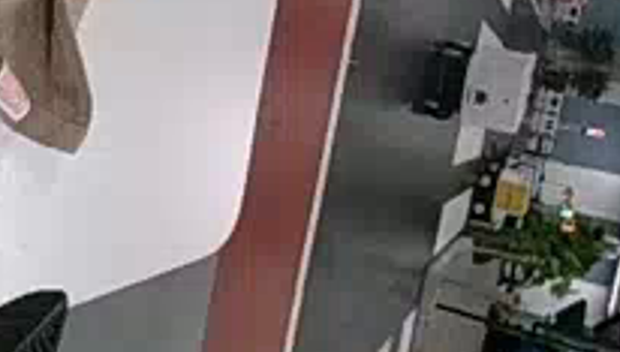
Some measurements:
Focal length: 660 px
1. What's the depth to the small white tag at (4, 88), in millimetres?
I'd say 270 millimetres.
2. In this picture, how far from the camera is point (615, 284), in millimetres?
12361 millimetres from the camera.
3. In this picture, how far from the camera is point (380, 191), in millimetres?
About 4252 millimetres.
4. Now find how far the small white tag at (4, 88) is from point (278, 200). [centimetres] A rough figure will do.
~245 centimetres
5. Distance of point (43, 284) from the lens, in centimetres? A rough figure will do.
About 35 centimetres from the camera.
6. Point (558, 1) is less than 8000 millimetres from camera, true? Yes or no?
no
